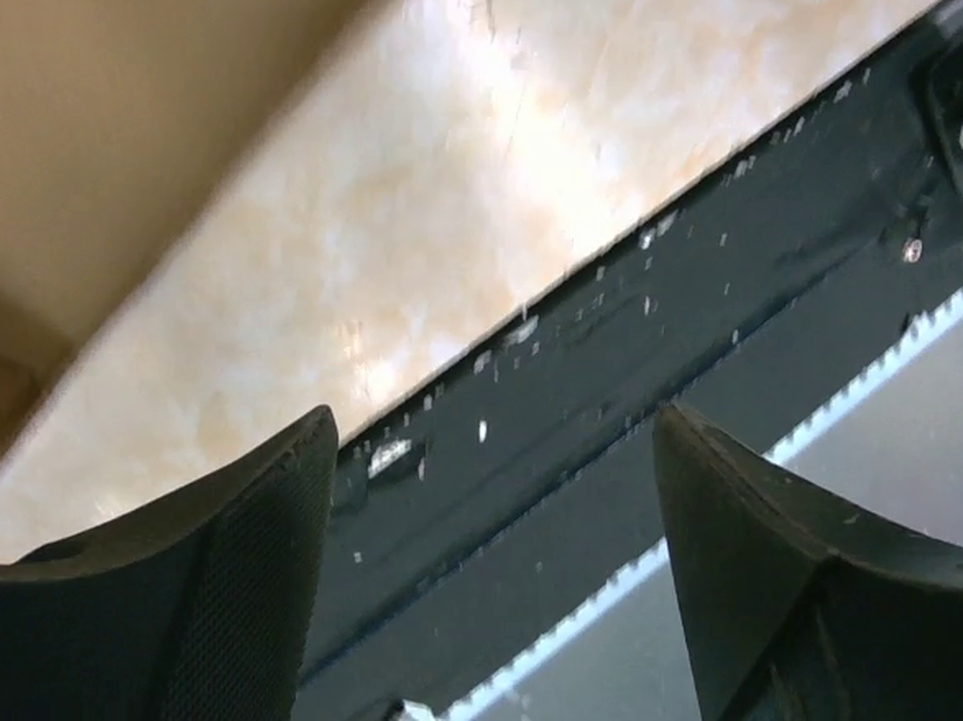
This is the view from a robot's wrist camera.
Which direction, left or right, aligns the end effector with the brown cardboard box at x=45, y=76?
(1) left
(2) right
(1)
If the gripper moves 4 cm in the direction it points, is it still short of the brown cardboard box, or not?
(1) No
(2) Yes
(2)
